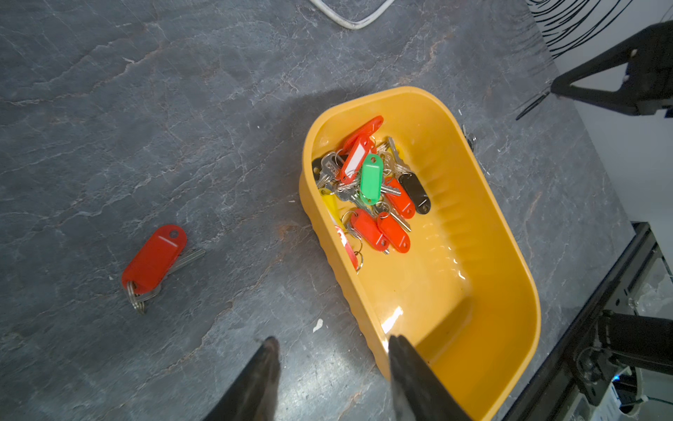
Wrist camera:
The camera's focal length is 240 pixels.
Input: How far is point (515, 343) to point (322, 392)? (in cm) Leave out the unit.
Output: 17.7
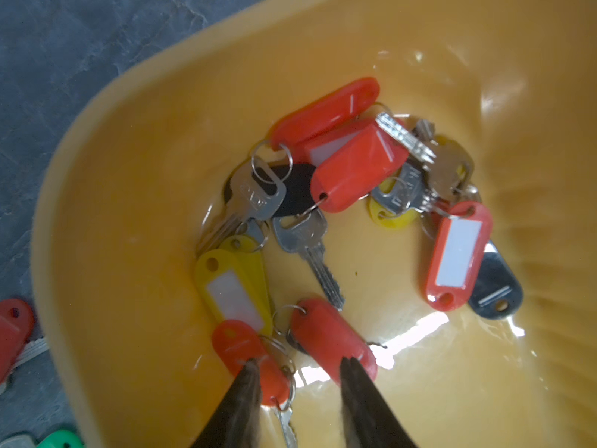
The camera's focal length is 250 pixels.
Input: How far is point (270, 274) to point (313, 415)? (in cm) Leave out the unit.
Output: 7.0
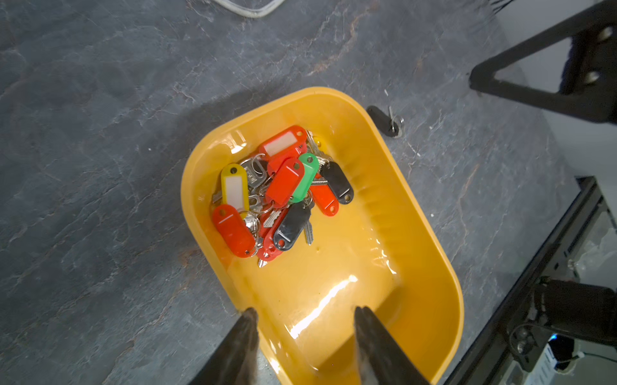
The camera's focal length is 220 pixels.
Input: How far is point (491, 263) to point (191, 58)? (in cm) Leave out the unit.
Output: 45.2
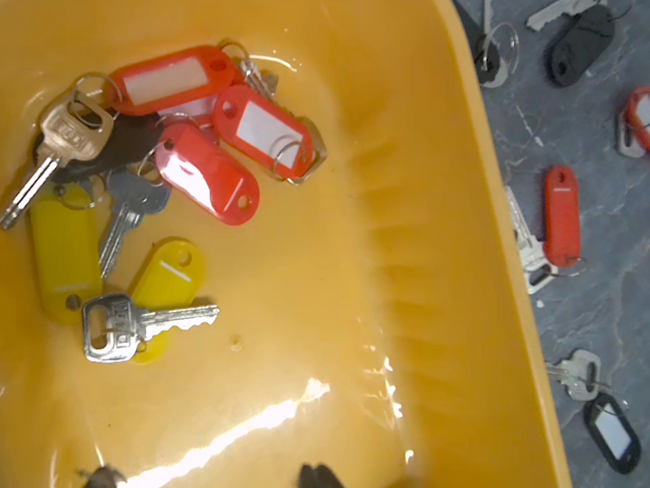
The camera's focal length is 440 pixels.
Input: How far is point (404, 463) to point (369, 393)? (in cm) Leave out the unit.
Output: 3.5
